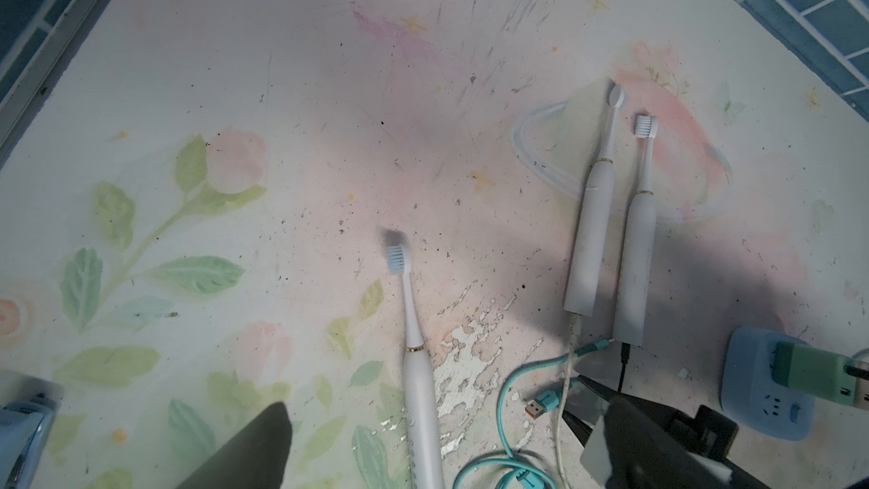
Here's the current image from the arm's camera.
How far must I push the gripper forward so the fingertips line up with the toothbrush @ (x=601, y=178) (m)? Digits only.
0.221
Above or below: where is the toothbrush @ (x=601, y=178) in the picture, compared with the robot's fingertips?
above
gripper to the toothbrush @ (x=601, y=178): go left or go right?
right
